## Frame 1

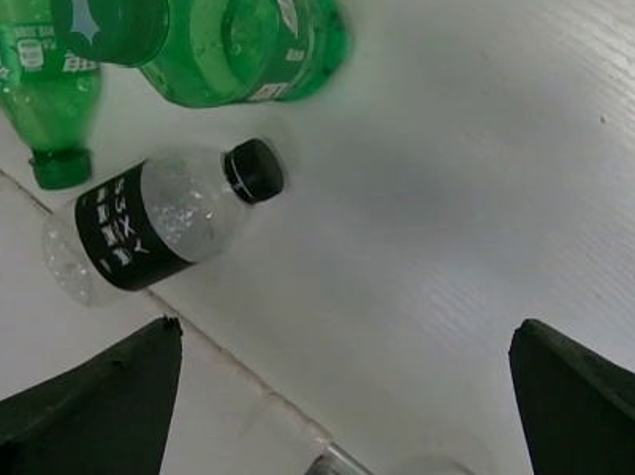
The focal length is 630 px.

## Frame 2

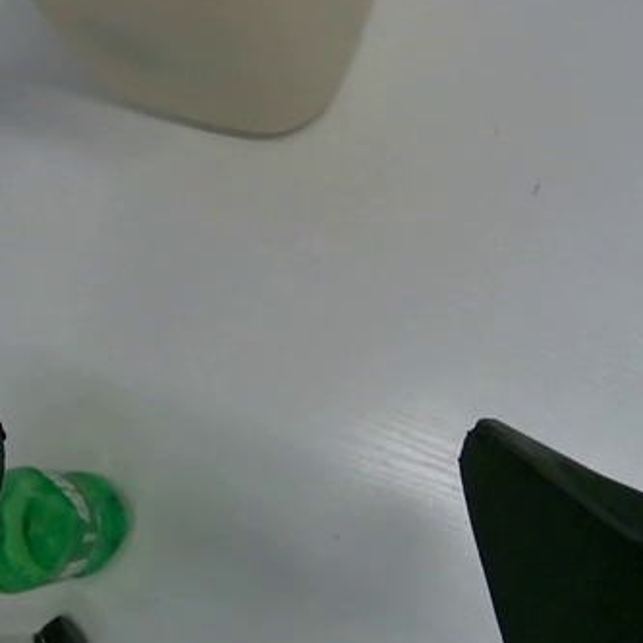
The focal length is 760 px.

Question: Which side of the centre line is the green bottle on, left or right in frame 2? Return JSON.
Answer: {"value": "left"}

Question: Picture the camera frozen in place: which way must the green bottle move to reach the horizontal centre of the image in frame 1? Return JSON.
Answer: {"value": "right"}

